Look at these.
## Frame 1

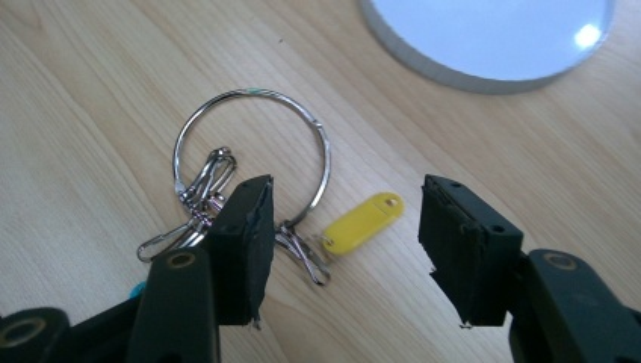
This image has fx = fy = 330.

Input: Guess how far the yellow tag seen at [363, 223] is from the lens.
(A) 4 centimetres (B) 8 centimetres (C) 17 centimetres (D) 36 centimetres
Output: C
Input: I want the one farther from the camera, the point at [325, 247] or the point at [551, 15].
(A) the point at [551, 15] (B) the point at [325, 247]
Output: A
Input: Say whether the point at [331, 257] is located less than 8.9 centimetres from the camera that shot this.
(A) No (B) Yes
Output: A
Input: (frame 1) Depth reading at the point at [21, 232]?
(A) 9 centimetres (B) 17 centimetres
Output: B
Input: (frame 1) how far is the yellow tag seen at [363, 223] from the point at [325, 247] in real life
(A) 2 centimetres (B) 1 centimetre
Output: A
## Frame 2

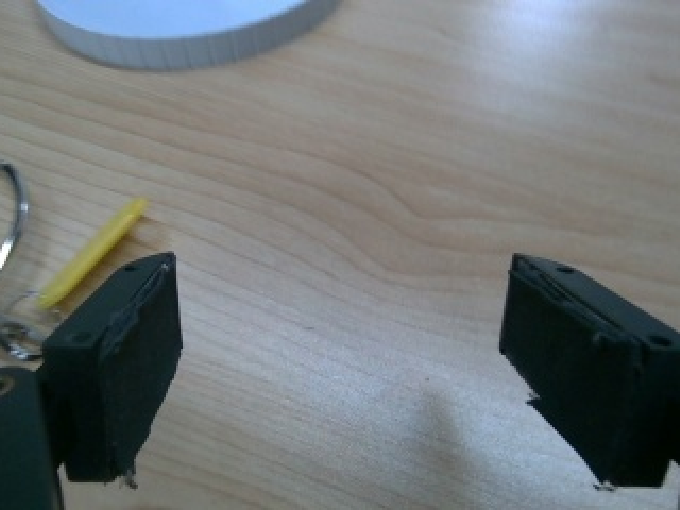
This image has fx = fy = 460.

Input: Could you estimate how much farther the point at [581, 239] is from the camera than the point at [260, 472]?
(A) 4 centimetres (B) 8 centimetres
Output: A
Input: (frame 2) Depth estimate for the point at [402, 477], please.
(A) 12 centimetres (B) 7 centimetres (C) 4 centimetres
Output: A
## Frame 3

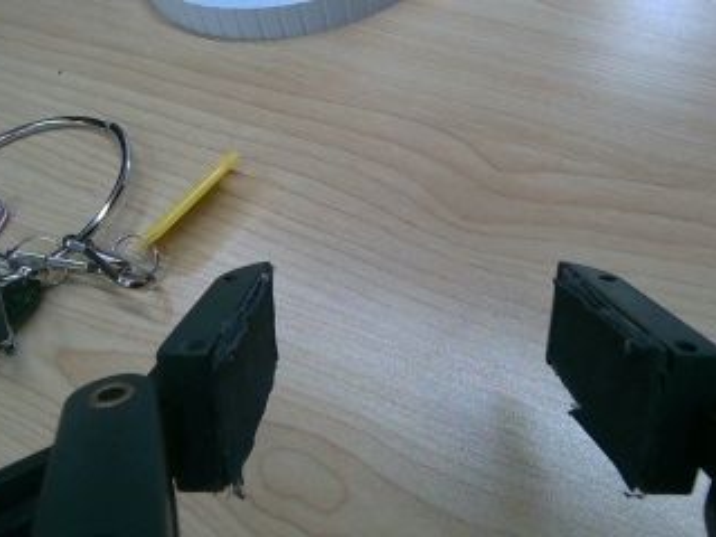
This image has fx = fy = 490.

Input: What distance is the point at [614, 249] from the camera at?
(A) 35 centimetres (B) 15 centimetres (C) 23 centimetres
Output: B
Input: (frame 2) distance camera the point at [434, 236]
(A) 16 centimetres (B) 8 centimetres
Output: A
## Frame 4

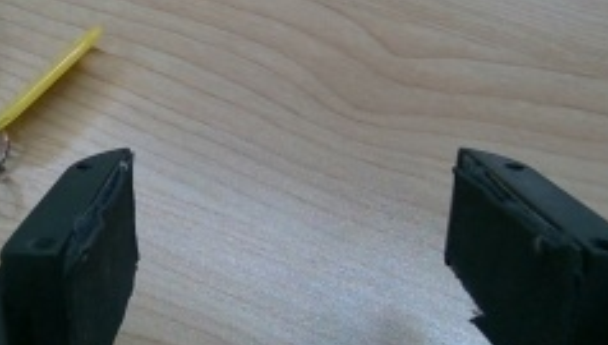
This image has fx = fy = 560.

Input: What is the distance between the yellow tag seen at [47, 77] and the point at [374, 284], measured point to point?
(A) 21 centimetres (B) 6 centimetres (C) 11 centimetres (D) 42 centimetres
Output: C
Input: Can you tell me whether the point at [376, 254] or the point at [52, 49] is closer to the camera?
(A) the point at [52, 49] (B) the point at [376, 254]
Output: B
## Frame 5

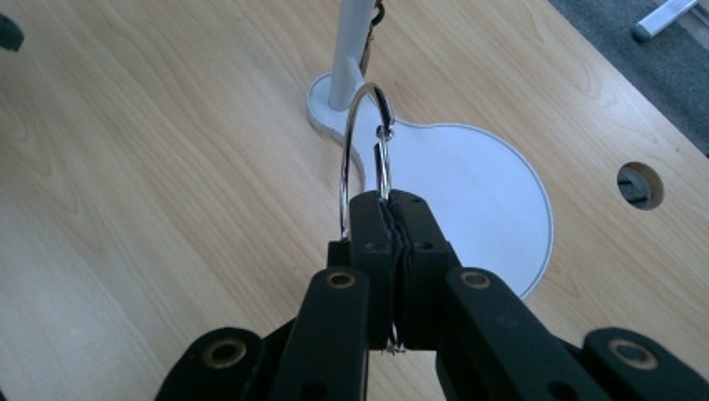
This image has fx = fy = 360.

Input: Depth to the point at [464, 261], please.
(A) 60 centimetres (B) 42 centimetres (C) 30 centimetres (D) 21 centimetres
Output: C
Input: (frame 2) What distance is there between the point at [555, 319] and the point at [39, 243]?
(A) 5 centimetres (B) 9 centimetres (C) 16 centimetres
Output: C
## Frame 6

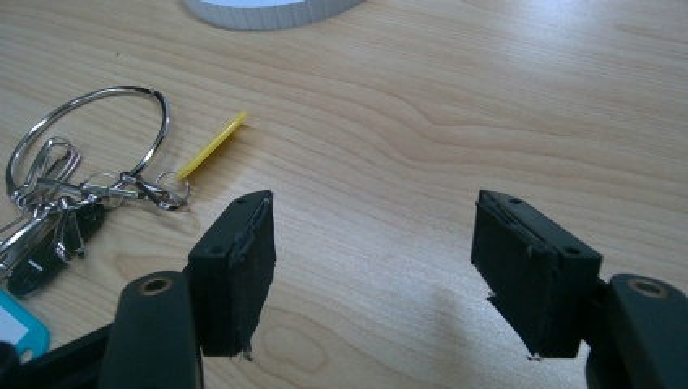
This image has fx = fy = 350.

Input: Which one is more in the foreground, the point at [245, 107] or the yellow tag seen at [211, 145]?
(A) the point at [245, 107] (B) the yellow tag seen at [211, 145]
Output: B
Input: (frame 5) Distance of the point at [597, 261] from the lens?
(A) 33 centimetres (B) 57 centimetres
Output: A
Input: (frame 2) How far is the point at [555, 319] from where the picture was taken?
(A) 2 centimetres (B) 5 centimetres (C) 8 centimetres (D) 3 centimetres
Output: C
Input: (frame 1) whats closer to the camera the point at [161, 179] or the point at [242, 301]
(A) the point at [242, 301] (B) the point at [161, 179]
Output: A
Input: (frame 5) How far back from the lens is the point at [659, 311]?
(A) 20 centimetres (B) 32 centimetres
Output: B
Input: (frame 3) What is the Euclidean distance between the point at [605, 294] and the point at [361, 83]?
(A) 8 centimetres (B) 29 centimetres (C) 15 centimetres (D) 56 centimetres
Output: C
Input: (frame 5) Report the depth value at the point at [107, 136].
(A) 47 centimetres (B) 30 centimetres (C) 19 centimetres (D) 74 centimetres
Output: B
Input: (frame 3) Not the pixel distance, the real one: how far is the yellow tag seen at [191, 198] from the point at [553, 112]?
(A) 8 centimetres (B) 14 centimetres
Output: B
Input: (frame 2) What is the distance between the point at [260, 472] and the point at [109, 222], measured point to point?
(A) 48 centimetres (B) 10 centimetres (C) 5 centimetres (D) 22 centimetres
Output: B
